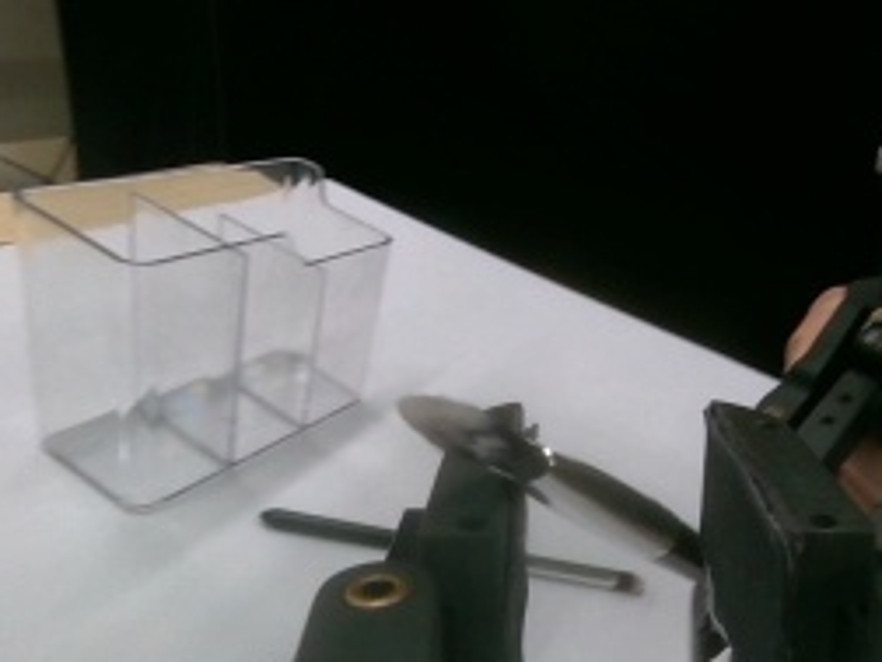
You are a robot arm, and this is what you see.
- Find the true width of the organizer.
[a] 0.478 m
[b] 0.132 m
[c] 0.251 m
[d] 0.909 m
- [b] 0.132 m
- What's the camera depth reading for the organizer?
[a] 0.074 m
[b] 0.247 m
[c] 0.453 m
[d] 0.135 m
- [b] 0.247 m
